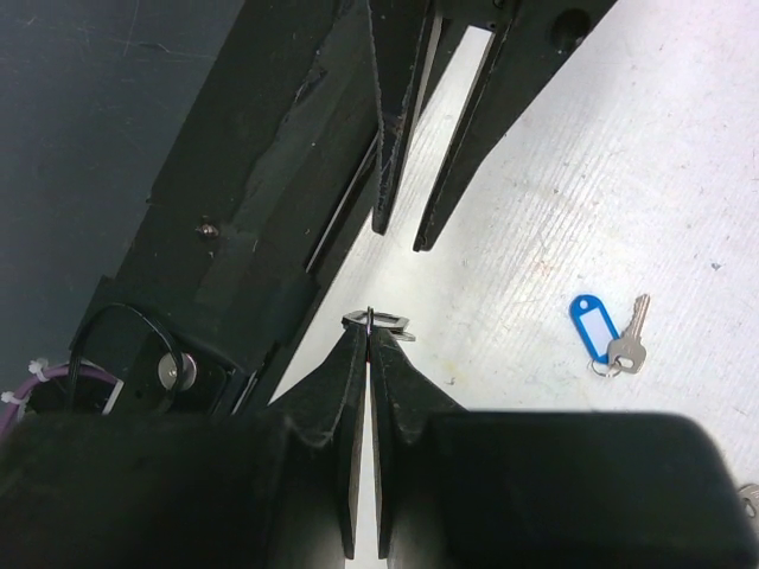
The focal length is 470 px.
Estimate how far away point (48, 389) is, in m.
0.358
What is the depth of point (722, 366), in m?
0.301
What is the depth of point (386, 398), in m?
0.089
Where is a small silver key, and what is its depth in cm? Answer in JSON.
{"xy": [625, 350], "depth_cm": 30.7}
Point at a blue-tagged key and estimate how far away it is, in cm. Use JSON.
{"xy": [588, 313], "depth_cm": 31.1}
